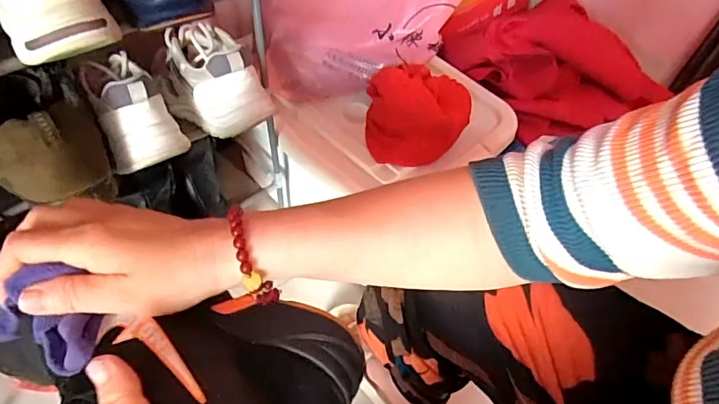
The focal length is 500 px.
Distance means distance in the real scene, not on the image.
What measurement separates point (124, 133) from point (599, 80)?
77.3cm

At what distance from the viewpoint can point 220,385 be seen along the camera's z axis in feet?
0.90

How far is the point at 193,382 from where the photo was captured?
0.880ft

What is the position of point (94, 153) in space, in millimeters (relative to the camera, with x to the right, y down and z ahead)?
(-259, -47, 486)

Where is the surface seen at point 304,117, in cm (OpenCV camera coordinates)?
(-8.5, -12.9, 75.9)

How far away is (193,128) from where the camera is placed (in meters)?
0.64

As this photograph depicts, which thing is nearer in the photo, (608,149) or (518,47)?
(608,149)

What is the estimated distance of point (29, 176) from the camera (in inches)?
18.03

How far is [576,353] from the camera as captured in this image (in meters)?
0.38

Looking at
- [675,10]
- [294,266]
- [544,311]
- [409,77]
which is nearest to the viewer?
[294,266]

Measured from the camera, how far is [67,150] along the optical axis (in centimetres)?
45.5

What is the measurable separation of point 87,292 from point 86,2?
258 mm

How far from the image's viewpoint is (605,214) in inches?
10.98

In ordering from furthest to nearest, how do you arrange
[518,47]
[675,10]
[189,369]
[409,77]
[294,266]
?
[675,10] → [518,47] → [409,77] → [294,266] → [189,369]

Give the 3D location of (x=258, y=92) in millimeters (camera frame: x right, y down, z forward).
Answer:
(-121, -131, 590)

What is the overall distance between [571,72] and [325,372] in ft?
2.50

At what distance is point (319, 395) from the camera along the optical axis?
0.958ft

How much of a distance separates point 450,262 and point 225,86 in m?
0.36

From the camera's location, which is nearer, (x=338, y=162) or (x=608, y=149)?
(x=608, y=149)

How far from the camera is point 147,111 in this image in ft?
1.74

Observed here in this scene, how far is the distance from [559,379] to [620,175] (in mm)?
188

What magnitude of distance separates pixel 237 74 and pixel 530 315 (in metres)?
0.41

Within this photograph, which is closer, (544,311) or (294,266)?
(294,266)
